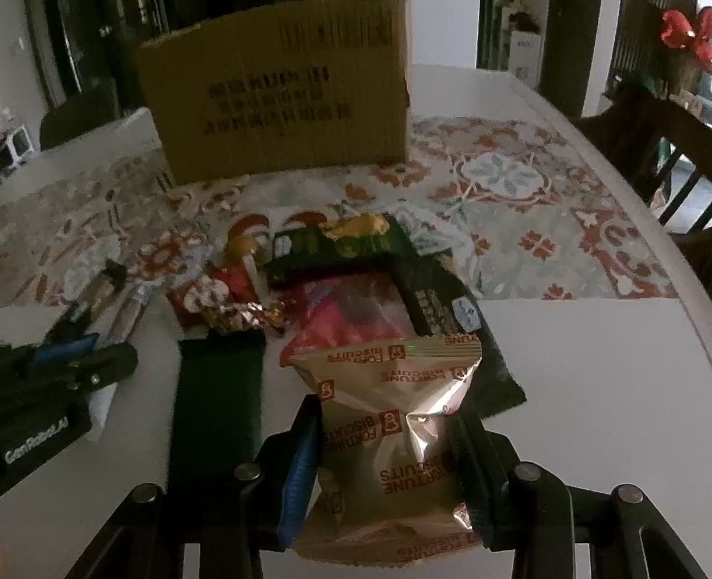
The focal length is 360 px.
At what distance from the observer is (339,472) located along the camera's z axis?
9.6cm

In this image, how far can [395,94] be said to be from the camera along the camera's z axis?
251 mm

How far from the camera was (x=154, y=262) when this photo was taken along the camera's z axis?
0.245 metres

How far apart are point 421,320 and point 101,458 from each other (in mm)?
187

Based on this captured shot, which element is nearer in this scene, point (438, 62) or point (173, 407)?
point (173, 407)

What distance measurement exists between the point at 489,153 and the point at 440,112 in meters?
0.121

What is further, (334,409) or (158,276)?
(158,276)

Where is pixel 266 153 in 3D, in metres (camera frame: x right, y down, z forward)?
(-0.081, -0.121, 0.298)

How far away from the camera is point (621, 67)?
1521mm

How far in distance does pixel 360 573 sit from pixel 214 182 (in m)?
0.328

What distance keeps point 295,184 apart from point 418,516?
0.267m

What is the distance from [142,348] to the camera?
0.190m

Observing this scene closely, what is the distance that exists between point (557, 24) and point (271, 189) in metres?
3.350

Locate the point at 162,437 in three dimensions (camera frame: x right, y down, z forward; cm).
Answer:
(-9.9, 7.2, 15.1)

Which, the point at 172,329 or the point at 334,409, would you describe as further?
the point at 172,329

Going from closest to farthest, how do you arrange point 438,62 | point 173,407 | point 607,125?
1. point 173,407
2. point 607,125
3. point 438,62

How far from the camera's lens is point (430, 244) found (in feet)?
0.745

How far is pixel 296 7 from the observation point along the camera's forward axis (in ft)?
0.651

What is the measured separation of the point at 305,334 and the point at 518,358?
10.5 centimetres

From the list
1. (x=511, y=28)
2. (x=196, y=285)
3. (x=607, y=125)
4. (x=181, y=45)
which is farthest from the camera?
(x=511, y=28)

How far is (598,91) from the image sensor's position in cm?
177.8

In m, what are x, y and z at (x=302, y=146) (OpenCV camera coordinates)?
(-0.048, -0.123, 0.292)

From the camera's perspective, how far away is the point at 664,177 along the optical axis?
36.5 centimetres
